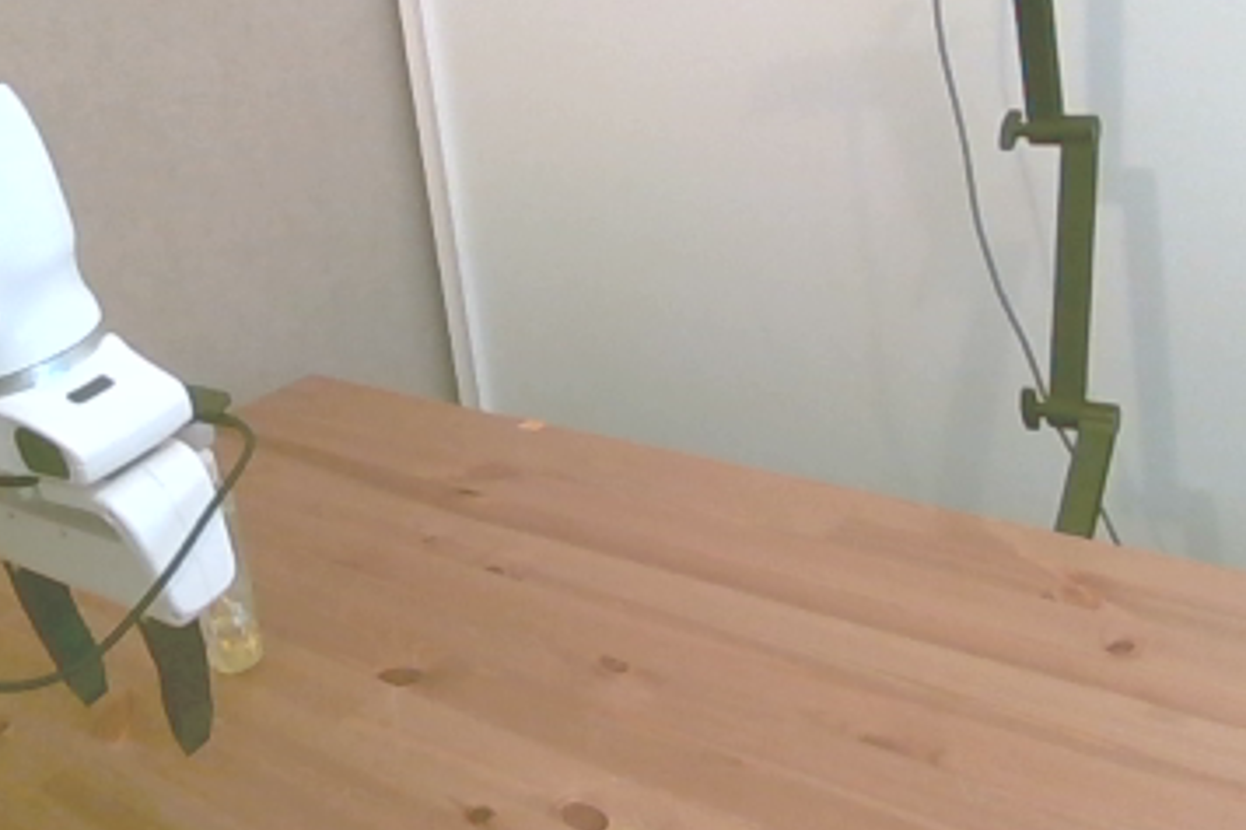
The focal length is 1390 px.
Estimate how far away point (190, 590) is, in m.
0.62
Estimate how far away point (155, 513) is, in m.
0.61
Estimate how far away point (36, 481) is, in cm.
64.3
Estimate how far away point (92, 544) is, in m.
0.64
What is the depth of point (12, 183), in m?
0.60
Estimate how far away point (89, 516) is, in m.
0.64
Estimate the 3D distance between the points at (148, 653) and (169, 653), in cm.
1.2
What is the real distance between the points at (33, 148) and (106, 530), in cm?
17.6
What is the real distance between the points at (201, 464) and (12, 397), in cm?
8.8
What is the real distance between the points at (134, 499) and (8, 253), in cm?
12.0
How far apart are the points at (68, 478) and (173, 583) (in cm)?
6.5
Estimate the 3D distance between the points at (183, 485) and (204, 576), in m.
0.04
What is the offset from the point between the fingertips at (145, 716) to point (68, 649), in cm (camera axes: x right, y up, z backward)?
-4.3, 3.2, -0.9
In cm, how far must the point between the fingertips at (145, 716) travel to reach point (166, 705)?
5.6
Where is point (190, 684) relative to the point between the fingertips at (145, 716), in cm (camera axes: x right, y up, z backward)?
3.4, 3.1, 4.5
